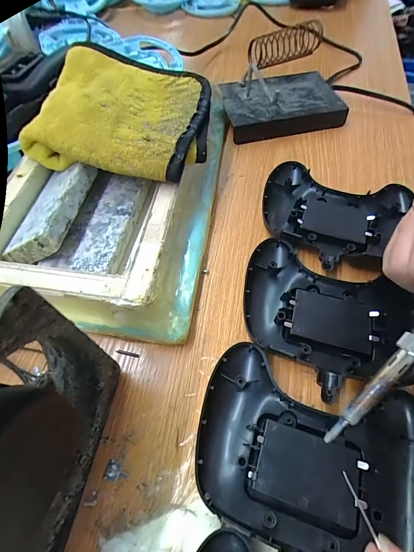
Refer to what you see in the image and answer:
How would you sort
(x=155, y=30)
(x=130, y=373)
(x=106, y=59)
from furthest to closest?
(x=155, y=30) > (x=106, y=59) > (x=130, y=373)

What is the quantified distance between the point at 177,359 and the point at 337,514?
0.118 meters

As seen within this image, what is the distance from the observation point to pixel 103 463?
172 mm

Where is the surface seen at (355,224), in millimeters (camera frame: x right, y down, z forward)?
(122, -42, 246)

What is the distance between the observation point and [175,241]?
22.9cm

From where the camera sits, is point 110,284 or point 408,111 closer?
point 110,284

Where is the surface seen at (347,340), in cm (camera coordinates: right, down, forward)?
(9.1, 4.1, 19.4)

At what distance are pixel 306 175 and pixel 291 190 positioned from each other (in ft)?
0.058

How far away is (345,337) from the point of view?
0.639ft

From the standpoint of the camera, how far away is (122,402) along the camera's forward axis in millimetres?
189

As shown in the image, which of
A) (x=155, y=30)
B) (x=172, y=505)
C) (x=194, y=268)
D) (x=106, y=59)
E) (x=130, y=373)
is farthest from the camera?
(x=155, y=30)

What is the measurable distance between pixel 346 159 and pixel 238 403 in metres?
0.264

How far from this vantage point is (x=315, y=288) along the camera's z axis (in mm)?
219

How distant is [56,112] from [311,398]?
27.5 cm

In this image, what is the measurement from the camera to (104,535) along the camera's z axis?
155 mm

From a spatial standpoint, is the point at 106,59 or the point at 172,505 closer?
the point at 172,505

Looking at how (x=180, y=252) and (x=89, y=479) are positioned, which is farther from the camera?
(x=180, y=252)

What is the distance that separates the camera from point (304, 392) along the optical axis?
0.626 feet

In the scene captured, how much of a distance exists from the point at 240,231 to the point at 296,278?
66 mm

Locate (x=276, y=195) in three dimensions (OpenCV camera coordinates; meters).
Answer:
(0.065, -0.075, 0.280)

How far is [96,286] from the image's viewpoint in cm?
18.6

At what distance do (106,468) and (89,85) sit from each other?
0.297 metres

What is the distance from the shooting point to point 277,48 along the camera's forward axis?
0.337 metres
